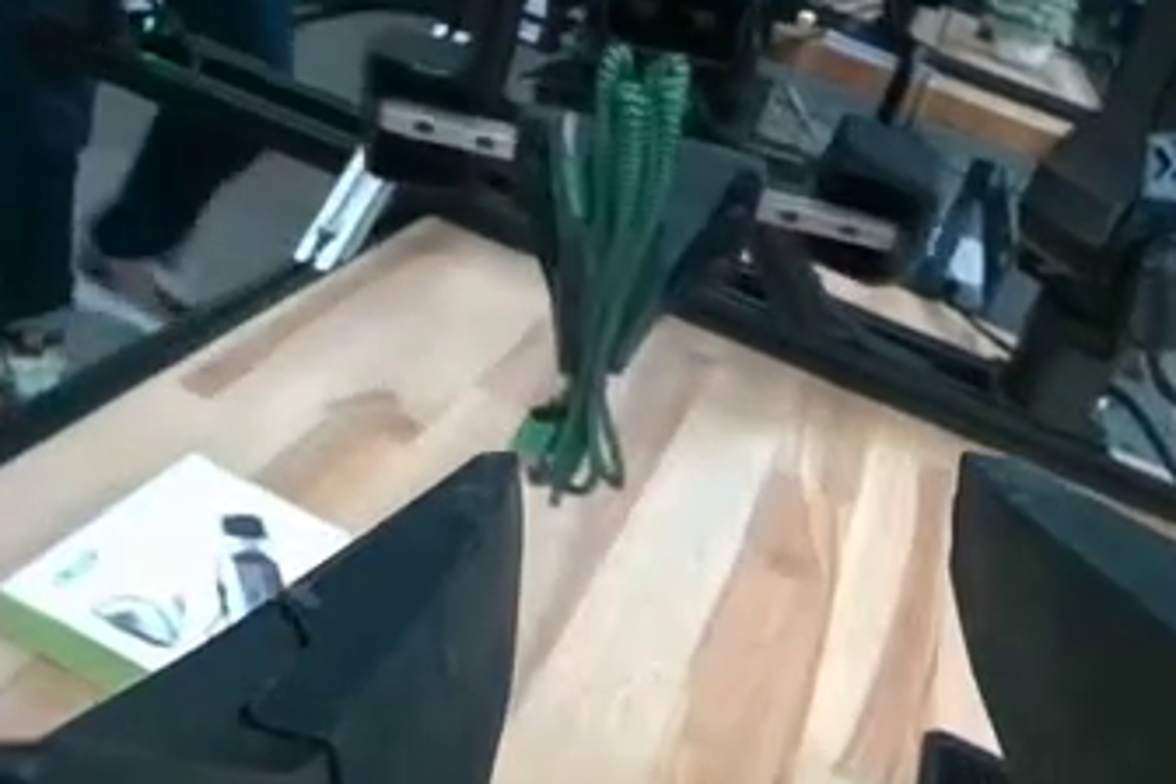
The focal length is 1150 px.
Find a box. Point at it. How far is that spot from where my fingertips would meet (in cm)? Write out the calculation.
Where the fingertips would meet: pixel (764, 508), depth ≈ 10.9 cm
Box: pixel (204, 547), depth ≈ 34.4 cm
Forward = object depth − fingertip depth = 34.4 − 10.9 = 23.5 cm
Right of the fingertips ≈ -14.6 cm
Down from the fingertips ≈ 5.2 cm
Total distance = √(forward² + right² + down²) = √(23.5² + (-14.6)² + 5.2²) = 28.2 cm
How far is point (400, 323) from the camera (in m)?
0.532
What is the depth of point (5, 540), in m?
0.342
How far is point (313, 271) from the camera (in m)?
0.551
